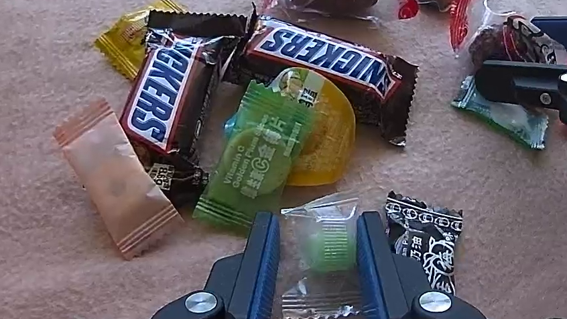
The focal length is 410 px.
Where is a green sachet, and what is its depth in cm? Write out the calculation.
Pixel: (253, 162)
Endpoints: (225, 224), (285, 96)
Span in pixels = √((285 − 225)² + (224 − 96)²) = 141 px
Actual span ≈ 4.5 cm
Distance = focal length × actual span / span in pixels = 410 × 4.5 / 141 = 13.1 cm
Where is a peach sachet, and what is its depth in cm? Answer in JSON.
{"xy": [118, 183], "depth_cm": 11.4}
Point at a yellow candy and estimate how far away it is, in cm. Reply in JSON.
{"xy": [132, 38], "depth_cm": 15.5}
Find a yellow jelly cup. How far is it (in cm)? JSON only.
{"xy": [326, 142], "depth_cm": 13.9}
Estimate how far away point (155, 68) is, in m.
0.135
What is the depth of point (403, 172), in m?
0.150
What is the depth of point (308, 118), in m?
0.137
